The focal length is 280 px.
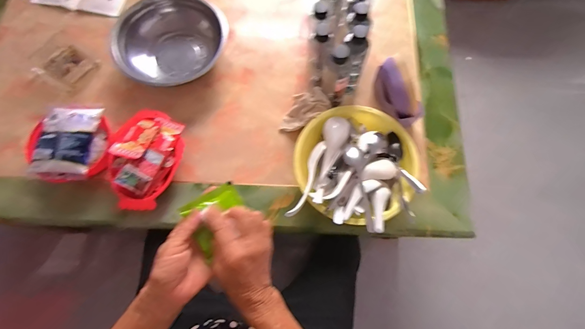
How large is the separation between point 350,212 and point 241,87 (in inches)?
16.12

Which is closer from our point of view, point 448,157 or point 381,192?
point 381,192

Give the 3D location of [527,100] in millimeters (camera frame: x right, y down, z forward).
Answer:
(1167, -318, 1376)

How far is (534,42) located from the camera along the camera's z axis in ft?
4.302

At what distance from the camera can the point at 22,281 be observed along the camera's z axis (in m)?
1.263

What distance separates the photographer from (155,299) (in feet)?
1.109

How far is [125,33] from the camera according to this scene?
720 millimetres

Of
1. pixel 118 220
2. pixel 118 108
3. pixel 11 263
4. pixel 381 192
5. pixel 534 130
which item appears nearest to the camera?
pixel 381 192

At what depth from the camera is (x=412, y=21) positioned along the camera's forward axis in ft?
2.533

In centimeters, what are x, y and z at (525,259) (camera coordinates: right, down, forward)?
(104.4, 42.5, 122.7)

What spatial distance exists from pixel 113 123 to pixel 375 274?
3.194 feet

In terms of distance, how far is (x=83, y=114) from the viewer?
0.626 m

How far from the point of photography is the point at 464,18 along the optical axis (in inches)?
54.25

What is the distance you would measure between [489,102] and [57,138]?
1.721 m

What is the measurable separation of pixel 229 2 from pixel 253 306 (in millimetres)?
833

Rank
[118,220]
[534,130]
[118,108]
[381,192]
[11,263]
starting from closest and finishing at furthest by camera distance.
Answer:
[381,192] → [118,220] → [118,108] → [11,263] → [534,130]

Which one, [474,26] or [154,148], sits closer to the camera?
[154,148]

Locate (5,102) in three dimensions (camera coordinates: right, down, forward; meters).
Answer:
(-0.706, -0.152, 0.727)

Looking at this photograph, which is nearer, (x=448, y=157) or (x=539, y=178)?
(x=448, y=157)

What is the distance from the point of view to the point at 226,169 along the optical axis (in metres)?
0.661

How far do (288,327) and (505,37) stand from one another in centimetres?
165.6

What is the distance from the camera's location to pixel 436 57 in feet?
2.429

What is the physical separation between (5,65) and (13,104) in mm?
115
